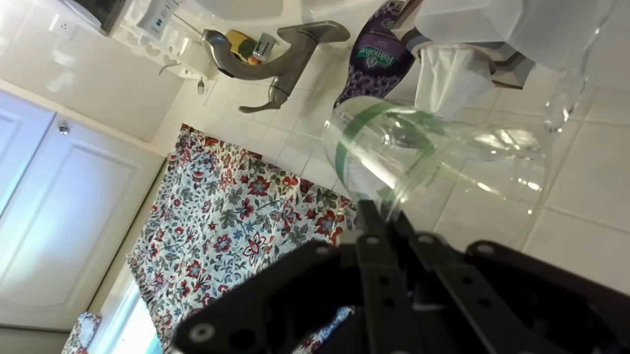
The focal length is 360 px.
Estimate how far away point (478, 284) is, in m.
0.09
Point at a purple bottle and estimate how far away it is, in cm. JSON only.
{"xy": [377, 61], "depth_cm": 58.3}
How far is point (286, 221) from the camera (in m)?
0.58
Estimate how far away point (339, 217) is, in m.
0.48
